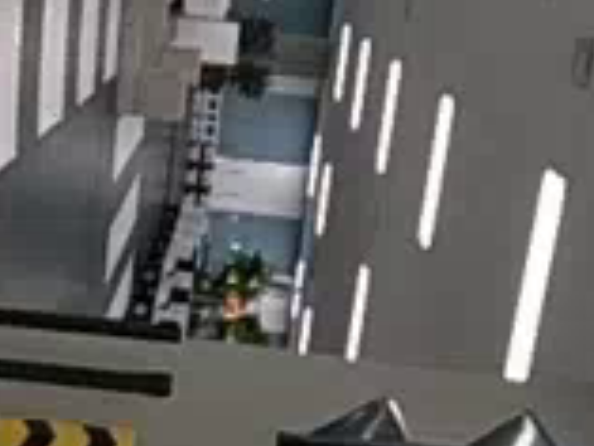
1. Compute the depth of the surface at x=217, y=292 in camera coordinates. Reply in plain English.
The surface at x=217, y=292 has a depth from the camera of 1063.3 centimeters.
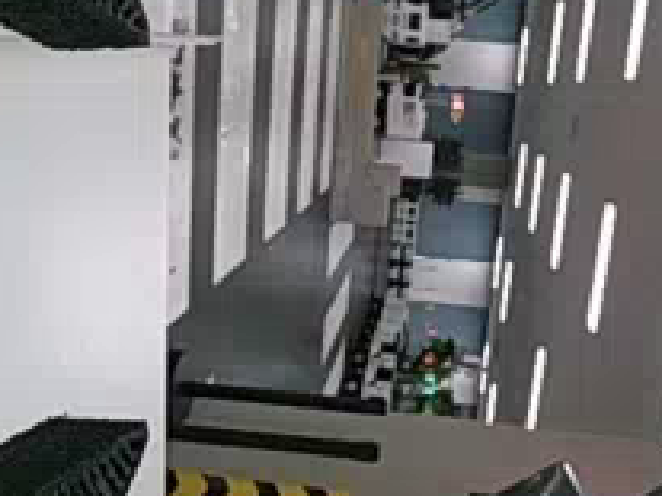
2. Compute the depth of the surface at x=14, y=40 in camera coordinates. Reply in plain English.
The surface at x=14, y=40 has a depth from the camera of 42.0 centimeters.
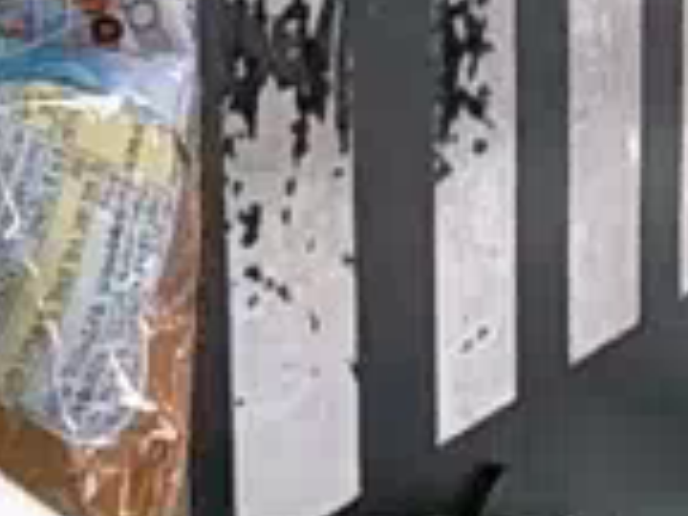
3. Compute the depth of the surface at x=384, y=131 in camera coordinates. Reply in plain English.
The surface at x=384, y=131 has a depth from the camera of 222.1 centimeters.
